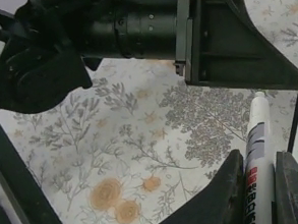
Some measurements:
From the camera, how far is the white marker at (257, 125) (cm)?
16.1 centimeters

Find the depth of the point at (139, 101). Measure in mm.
591 millimeters

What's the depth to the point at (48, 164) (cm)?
59.2 centimeters

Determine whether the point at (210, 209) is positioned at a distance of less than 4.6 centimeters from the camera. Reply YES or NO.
NO

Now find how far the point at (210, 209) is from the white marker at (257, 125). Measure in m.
0.074 meters

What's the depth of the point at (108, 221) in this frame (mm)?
499 millimeters

